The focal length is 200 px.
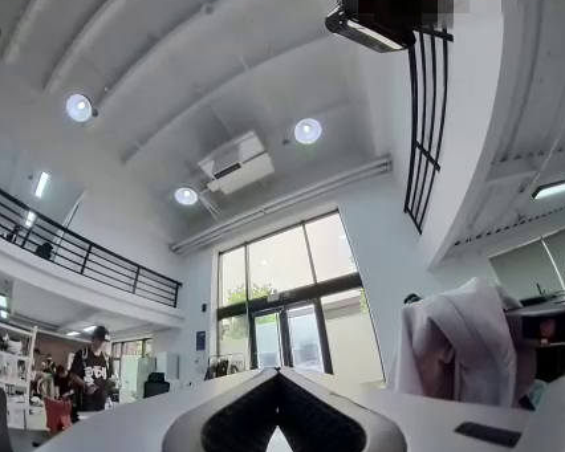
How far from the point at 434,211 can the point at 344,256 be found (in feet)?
6.515

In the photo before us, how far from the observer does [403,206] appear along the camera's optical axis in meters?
3.808

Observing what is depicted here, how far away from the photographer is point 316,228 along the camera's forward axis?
4.634 meters

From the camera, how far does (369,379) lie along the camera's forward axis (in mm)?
2594

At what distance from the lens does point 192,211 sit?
18.810 ft

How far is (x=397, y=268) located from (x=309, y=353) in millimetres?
2243

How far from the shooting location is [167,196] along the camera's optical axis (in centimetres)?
537.2

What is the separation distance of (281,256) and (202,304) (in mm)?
2256

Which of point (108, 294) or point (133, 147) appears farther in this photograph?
point (133, 147)

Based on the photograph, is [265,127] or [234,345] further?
[265,127]

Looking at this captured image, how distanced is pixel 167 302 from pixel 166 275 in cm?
74.3

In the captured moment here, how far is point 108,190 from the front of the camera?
398.4cm

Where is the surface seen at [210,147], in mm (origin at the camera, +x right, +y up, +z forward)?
(-1690, 1919, 4638)

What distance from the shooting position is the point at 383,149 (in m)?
3.894

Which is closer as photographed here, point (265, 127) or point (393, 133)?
point (393, 133)

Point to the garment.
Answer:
[459,346]

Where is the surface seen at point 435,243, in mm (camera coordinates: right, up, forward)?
(2160, -154, 2466)

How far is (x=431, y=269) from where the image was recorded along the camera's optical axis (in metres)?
2.964
